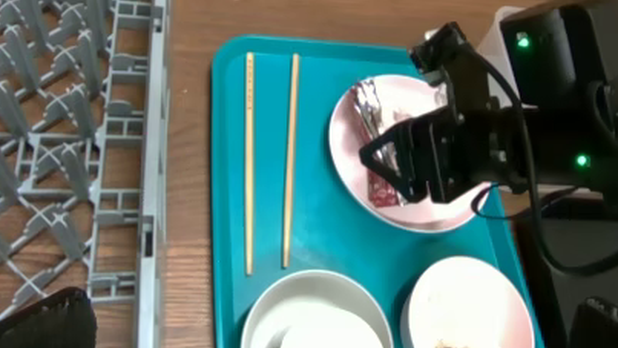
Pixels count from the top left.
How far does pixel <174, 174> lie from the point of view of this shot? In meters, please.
Approximately 0.470 meters.

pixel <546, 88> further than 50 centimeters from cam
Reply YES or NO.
NO

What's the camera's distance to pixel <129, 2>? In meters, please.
The camera is 0.517 meters from pixel <129, 2>.

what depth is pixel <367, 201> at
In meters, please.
Roughly 0.494 meters from the viewpoint.

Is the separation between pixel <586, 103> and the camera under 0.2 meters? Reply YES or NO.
NO

